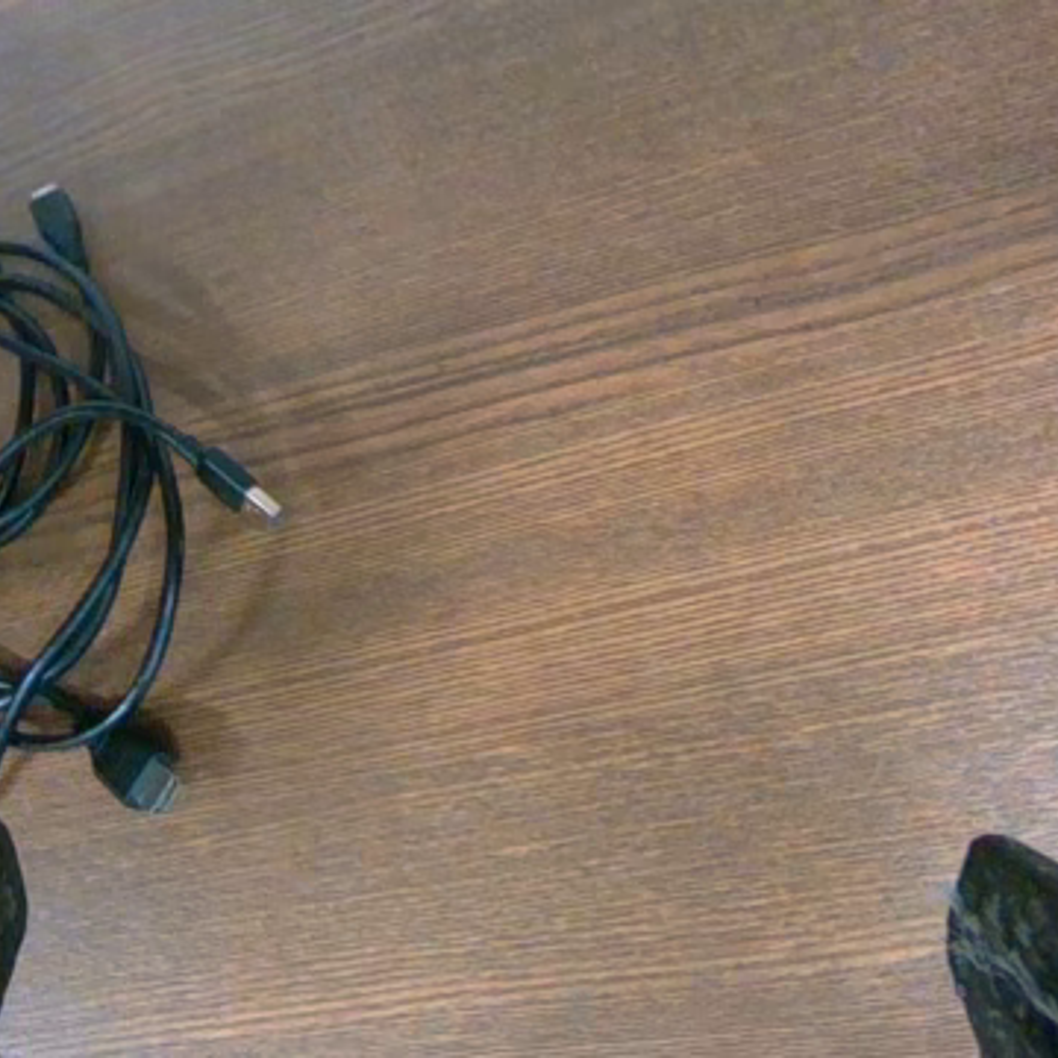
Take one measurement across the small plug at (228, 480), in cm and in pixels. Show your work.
Real size ≈ 3.5 cm
Edge pixels: (202, 453), (274, 526)
Apparent size = √((274 - 202)² + (526 - 453)²) = 103 px
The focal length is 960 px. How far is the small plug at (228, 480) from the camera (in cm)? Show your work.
Depth = focal length · real size / apparent size = 960 · 3.5 / 103 = 32.6 cm
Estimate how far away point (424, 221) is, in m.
0.348
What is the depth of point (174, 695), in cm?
32.6
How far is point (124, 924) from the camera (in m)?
0.310
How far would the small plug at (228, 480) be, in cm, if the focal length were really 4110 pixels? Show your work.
Depth = focal length · real size / apparent size = 4110 · 3.5 / 103 = 139.7 cm
